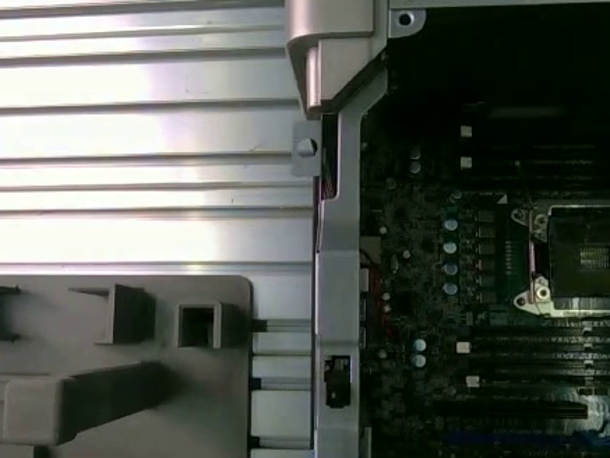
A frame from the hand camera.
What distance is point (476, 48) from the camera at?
Looks like 26.0cm.

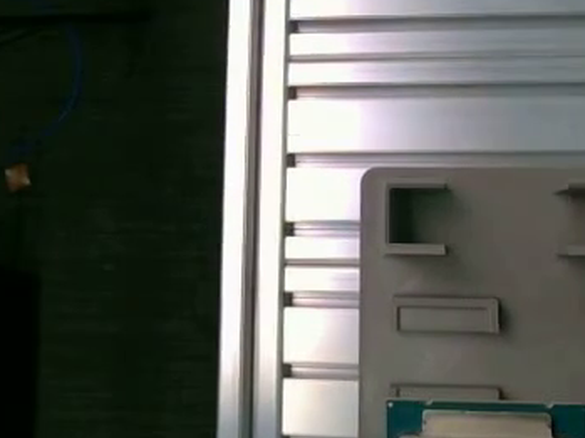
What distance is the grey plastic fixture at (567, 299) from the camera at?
Looks like 35.1cm.

